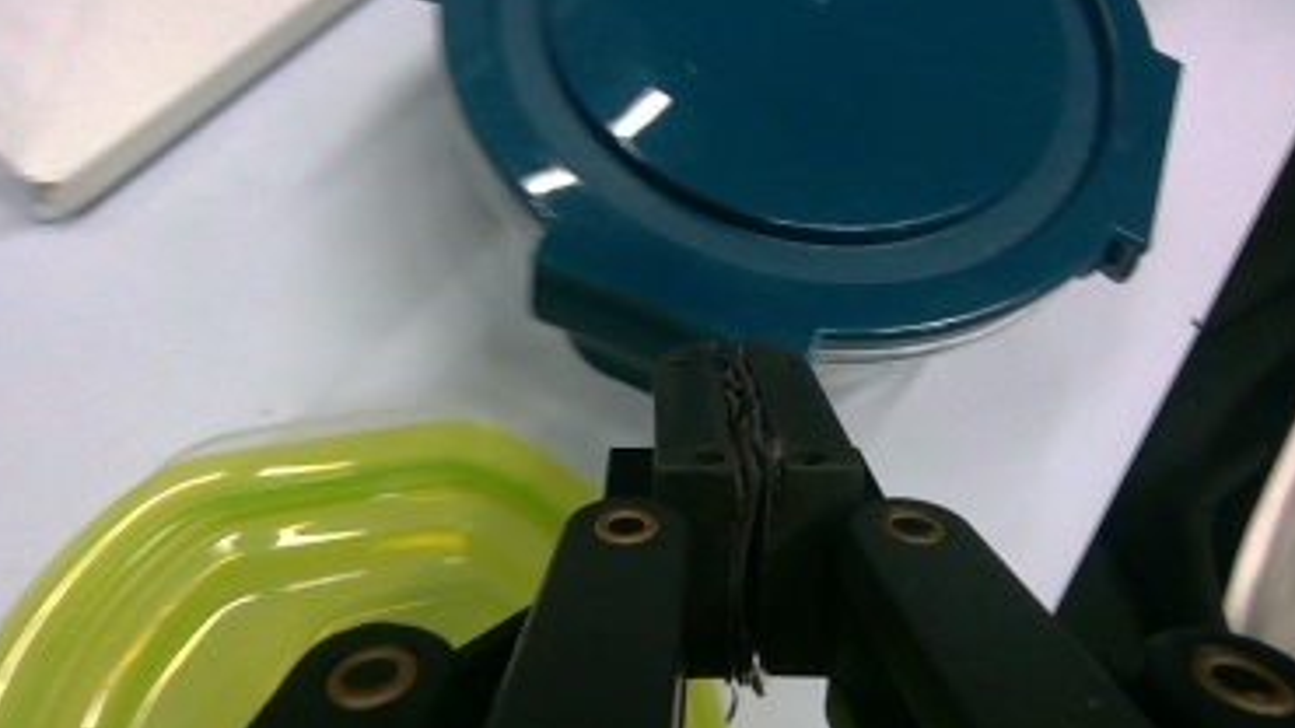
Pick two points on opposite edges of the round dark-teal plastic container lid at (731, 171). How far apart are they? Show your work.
True size ≈ 12.3 cm
Endpoints: (498, 171), (1156, 171)
Size in the image = 1156 − 498 = 658 px
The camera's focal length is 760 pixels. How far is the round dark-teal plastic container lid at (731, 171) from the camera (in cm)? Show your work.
Distance = focal length × true size ÷ size in the image = 760 × 12.3 ÷ 658 = 14.2 cm
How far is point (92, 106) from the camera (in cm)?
18.9
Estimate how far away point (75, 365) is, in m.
0.178
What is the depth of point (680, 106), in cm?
13.6
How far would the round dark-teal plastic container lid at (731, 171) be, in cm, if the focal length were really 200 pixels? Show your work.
Distance = focal length × true size ÷ size in the image = 200 × 12.3 ÷ 658 = 3.7 cm
